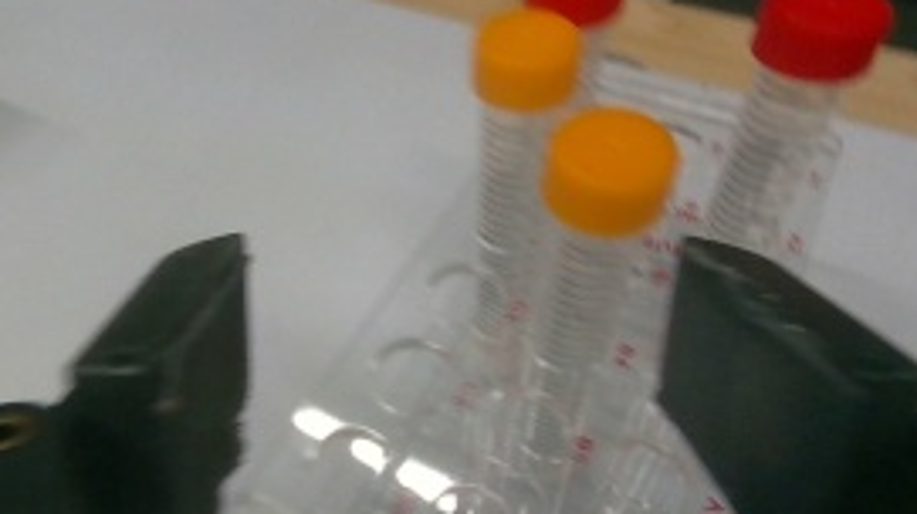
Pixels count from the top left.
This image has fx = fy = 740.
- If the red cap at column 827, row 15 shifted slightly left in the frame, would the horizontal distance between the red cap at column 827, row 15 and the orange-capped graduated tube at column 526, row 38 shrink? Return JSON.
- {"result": "yes"}
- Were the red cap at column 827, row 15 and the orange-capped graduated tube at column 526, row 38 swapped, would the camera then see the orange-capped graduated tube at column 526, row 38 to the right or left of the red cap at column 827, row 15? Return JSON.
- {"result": "right"}
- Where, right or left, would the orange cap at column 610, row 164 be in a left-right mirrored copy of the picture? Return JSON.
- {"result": "left"}
